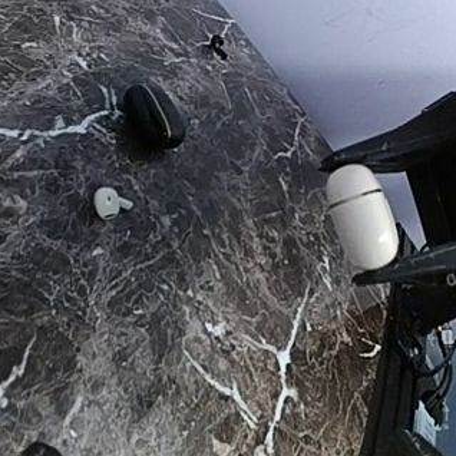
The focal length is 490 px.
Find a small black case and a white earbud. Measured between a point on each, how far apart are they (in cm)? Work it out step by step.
Small black case: pixel (157, 122), depth ≈ 34.8 cm
White earbud: pixel (108, 204), depth ≈ 28.1 cm
Difference in the image plane ≈ 6.2 cm
Depth difference = 34.8 - 28.1 = 6.7 cm
Straight-line distance = √(difference in the image plane² + depth difference²) = √(6.2² + 6.7²) = 9.1 cm
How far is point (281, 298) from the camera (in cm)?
38.8
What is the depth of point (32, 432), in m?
0.186
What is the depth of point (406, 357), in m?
0.505
